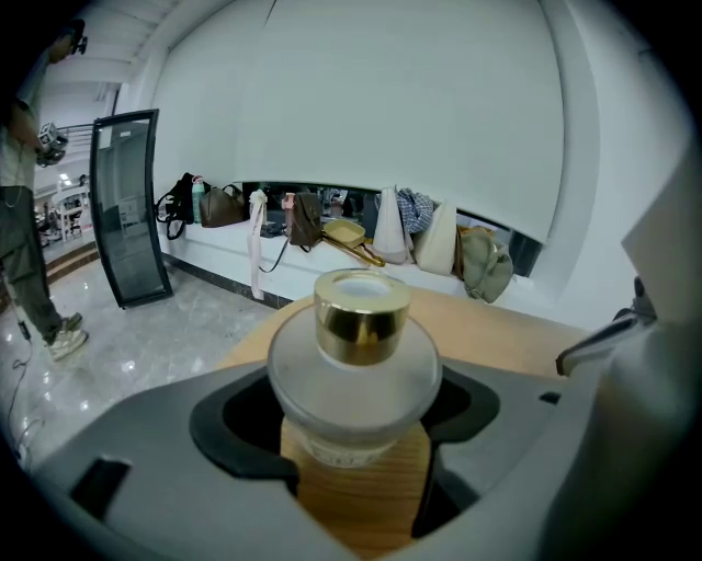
Q1. what's the real distance the spot at (x=491, y=313) to the spot at (x=442, y=193)
In inches, please. Answer in JSON.
A1. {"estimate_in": 22.0}

Q2. Who's closer to the camera, the spot at (x=423, y=378) or the spot at (x=248, y=145)? Answer in JSON.
A2. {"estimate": "spot at (x=423, y=378)"}

Q3. please estimate depth for the container near (x=354, y=377)
In inches, please. Answer in JSON.
A3. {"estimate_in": 2.8}

